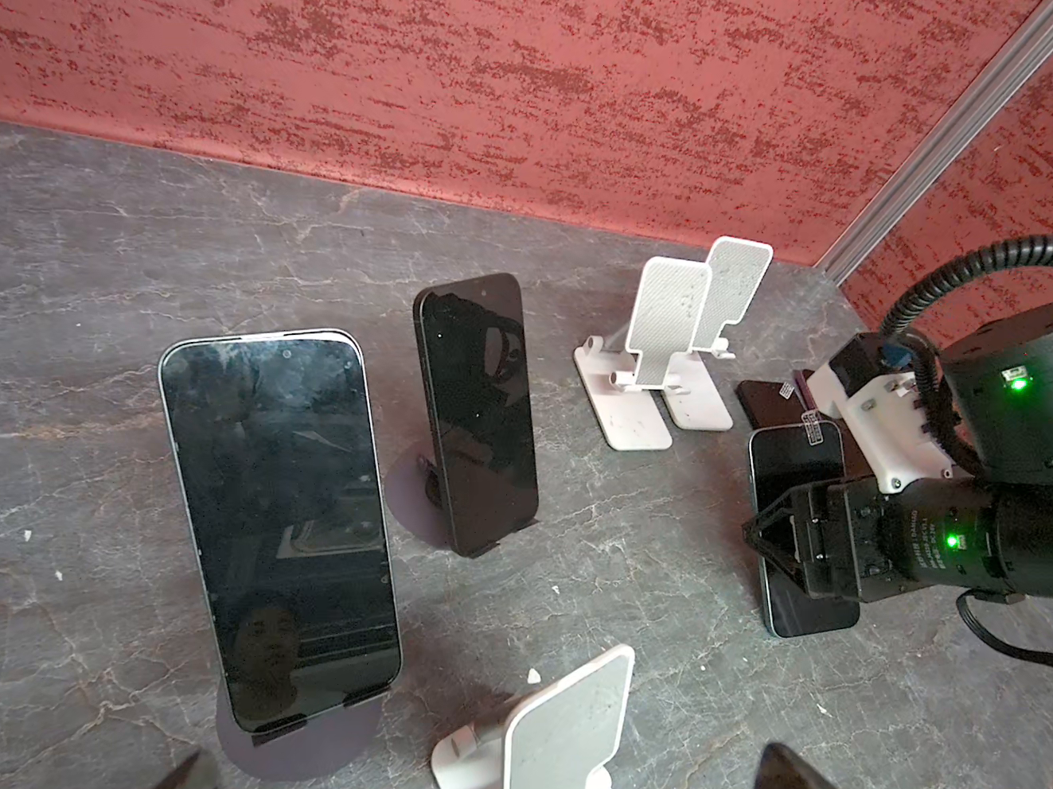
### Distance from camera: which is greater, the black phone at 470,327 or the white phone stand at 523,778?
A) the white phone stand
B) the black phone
B) the black phone

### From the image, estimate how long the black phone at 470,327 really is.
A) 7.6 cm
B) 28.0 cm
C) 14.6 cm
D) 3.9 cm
C) 14.6 cm

